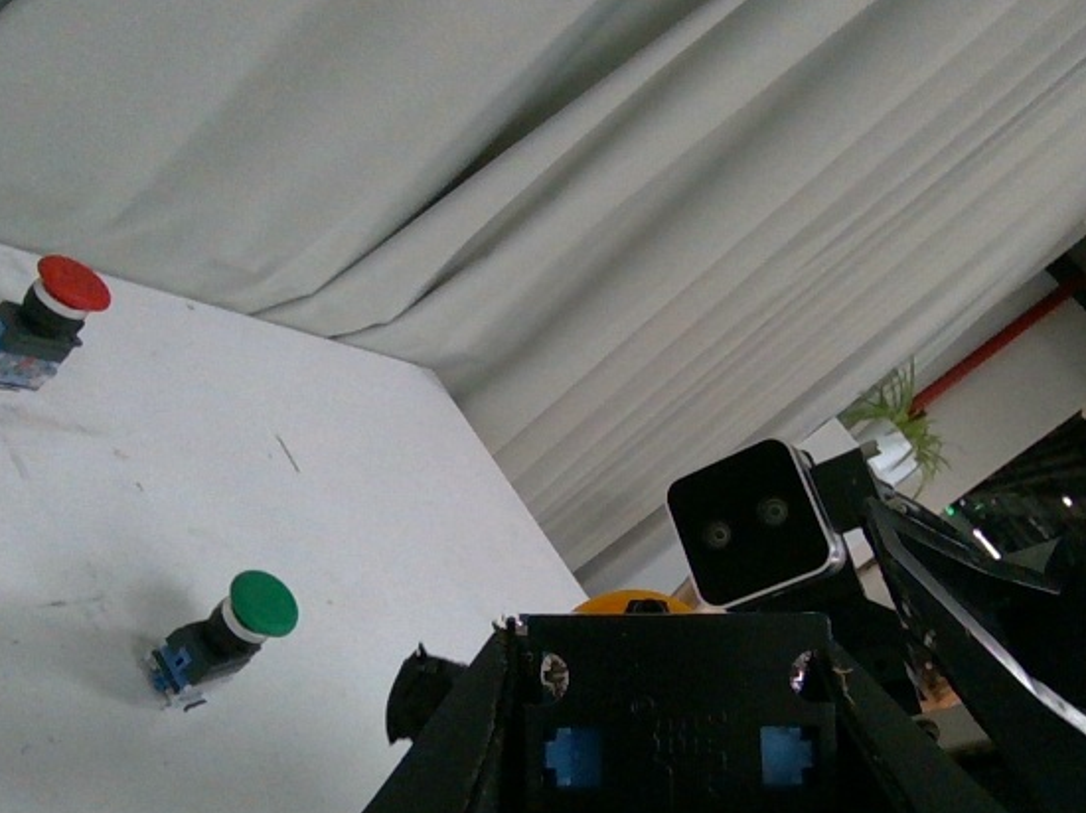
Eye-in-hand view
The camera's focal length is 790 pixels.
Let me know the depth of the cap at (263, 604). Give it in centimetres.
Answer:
Approximately 38.7 centimetres.
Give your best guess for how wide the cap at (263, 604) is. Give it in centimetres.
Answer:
About 3.2 centimetres.
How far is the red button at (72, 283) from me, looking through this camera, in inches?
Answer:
Roughly 16.6 inches.
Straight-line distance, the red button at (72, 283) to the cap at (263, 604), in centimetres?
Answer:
Roughly 20.8 centimetres.
